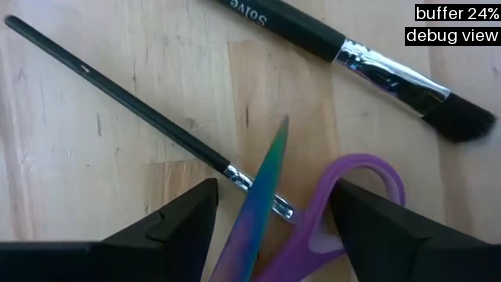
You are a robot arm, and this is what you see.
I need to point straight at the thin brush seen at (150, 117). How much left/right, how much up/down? To point right at the thin brush seen at (150, 117), I need to shift 5.0 centimeters left and 3.1 centimeters up.
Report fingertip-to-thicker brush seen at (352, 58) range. The distance separating the thicker brush seen at (352, 58) from the fingertips is 6.0 centimeters.
